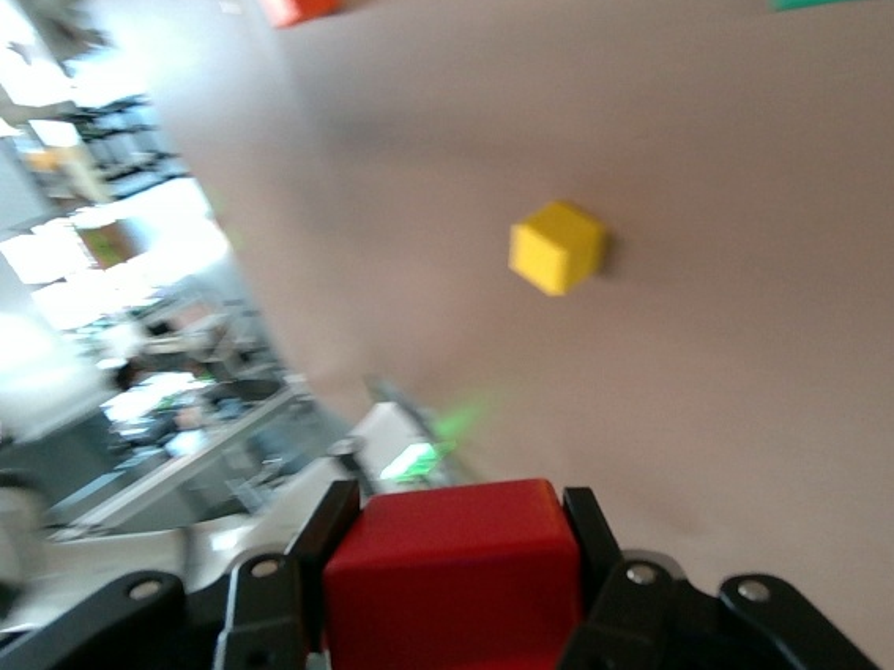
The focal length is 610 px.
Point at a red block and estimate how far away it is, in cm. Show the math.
Pixel: (447, 579)
Opposite edges: (325, 586), (577, 572)
Apparent span = √((577 - 325)² + (586 - 572)²) = 252 px
Real span ≈ 5.0 cm
Distance from the camera = focal length × real span / apparent span = 610 × 5.0 / 252 = 12.1 cm
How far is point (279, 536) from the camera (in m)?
0.90
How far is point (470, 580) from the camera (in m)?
0.12
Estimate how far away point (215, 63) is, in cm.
94.1
